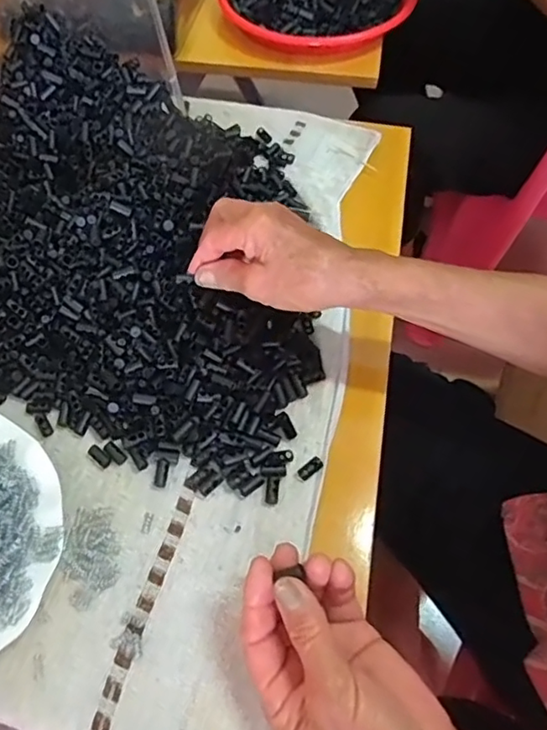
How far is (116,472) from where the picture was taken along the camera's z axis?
416 millimetres

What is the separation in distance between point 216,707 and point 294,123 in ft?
1.763

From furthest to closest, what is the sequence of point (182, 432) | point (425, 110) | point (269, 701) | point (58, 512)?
point (425, 110), point (182, 432), point (58, 512), point (269, 701)

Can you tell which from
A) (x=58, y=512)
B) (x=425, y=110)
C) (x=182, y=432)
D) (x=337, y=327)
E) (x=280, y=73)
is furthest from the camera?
(x=425, y=110)

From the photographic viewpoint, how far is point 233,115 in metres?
0.616

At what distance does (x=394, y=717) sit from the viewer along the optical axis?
308 mm

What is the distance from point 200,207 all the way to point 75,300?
139mm

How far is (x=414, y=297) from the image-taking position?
1.303 feet

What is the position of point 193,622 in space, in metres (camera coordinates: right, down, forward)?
(-0.054, 0.165, 0.373)

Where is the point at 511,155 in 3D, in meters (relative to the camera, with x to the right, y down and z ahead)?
(0.318, -0.289, 0.827)

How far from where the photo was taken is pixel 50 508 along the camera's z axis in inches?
14.95

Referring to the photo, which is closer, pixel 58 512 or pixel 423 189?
pixel 58 512

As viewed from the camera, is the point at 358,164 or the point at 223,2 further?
the point at 223,2

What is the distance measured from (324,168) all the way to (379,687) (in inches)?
17.88

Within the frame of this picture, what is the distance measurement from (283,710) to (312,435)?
0.183m

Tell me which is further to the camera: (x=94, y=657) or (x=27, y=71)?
(x=27, y=71)

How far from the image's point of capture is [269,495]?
0.416 metres

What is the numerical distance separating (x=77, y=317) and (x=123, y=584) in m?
0.207

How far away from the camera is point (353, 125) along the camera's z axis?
2.011 feet

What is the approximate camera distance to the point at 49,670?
0.345 metres

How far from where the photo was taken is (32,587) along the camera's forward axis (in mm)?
350

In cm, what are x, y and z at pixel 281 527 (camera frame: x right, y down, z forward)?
(0.3, 11.2, 41.1)

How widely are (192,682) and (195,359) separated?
21.6 cm
